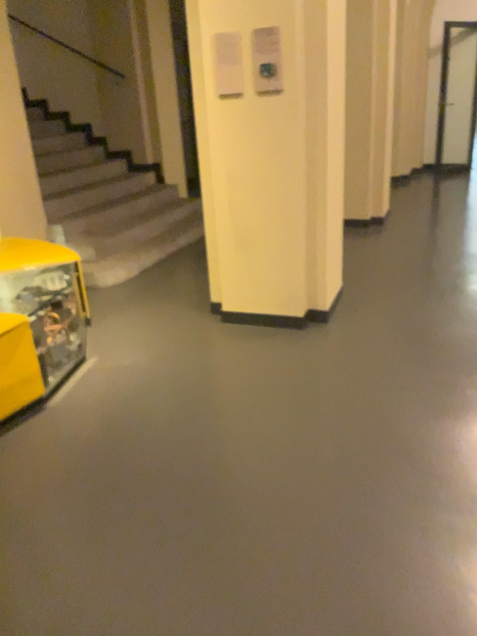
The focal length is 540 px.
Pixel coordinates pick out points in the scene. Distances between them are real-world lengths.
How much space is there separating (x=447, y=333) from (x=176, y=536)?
7.07 ft

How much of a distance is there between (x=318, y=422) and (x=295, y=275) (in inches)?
43.1

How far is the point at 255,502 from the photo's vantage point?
1.99m

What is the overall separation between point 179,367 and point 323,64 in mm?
1921

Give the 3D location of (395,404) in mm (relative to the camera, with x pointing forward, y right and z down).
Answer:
(2537, 746, 445)

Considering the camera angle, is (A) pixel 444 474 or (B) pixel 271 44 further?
(B) pixel 271 44

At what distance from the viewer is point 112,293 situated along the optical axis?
4.24 meters

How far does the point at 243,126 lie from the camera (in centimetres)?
304

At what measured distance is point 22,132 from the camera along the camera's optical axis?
168 inches

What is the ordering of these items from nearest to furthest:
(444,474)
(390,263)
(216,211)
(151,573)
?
(151,573)
(444,474)
(216,211)
(390,263)

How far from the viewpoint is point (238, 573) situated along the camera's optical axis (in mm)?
1687

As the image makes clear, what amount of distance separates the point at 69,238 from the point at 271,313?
87.9 inches

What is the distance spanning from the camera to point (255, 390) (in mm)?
2764

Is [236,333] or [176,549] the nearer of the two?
[176,549]

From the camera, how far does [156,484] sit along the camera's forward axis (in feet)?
6.97

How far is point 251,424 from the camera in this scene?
2.47 m

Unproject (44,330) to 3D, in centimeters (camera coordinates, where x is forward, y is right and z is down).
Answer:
(296, -106, 11)

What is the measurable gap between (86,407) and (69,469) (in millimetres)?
487

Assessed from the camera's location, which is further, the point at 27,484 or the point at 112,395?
the point at 112,395

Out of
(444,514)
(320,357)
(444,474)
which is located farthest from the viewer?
(320,357)

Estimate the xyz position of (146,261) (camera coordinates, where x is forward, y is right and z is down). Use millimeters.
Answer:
(4906, -831, -459)

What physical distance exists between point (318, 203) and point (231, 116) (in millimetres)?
723

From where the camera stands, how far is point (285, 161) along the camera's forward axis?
9.93 feet
